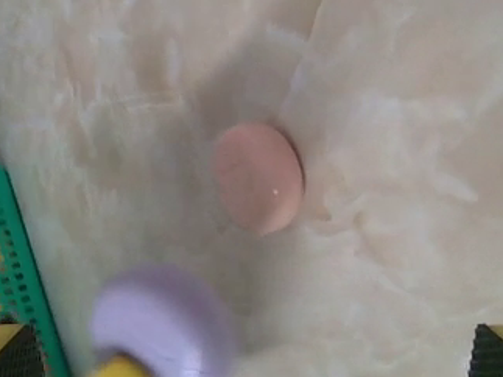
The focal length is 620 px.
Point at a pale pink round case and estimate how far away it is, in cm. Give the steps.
Position in the image: (257, 176)
Edge pixels: (248, 123), (271, 231)
Apparent size = sqrt((271 - 248)**2 + (231 - 123)**2) = 110 px
True size ~ 4.7 cm
Depth = focal length * true size / apparent size = 620 * 4.7 / 110 = 26.5 cm
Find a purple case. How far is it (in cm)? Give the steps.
Position in the image: (165, 334)
Edge pixels: (142, 363), (208, 290)
Apparent size = sqrt((208 - 142)**2 + (363 - 290)**2) = 98 px
True size ~ 2.9 cm
Depth = focal length * true size / apparent size = 620 * 2.9 / 98 = 18.3 cm
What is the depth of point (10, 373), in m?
0.083
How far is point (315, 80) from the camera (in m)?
0.248
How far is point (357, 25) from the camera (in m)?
0.225
